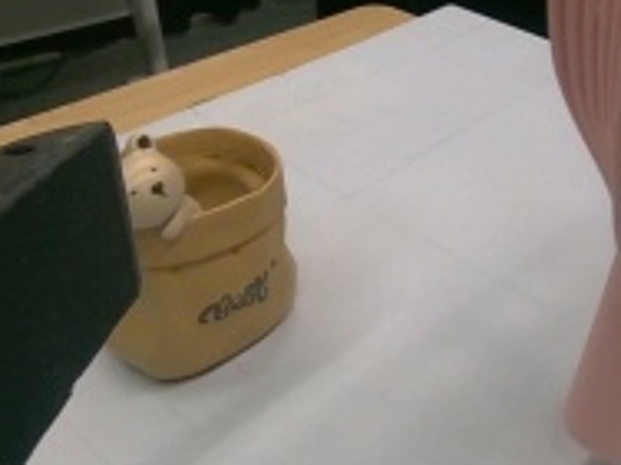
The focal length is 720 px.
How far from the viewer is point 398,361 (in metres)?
0.314

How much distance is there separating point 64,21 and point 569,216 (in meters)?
1.667

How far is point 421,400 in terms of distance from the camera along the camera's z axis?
0.974 feet

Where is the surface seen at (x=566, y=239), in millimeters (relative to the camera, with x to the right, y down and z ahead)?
(139, 4, 374)

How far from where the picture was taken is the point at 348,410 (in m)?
0.296

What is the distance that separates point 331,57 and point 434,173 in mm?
180

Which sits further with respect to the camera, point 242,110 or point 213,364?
point 242,110

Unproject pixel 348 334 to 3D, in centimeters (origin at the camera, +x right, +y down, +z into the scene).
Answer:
(1.9, 4.6, 33.0)

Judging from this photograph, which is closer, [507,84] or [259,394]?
[259,394]

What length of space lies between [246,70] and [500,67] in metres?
0.204

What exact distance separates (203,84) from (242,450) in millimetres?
355

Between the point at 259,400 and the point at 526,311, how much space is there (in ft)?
0.422

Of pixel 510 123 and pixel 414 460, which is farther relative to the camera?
pixel 510 123

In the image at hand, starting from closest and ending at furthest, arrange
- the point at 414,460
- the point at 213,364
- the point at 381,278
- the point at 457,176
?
the point at 414,460 < the point at 213,364 < the point at 381,278 < the point at 457,176

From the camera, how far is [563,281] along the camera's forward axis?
1.138 ft

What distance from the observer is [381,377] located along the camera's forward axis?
1.012ft

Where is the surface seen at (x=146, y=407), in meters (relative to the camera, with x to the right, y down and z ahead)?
(-0.062, 0.069, 0.307)

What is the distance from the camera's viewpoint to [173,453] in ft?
0.944

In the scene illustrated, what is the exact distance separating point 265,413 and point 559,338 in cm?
13.4

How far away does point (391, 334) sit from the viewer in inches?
12.89

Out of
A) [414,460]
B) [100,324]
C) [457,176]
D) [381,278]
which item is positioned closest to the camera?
[100,324]

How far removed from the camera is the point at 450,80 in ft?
1.740

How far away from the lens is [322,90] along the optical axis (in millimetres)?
523
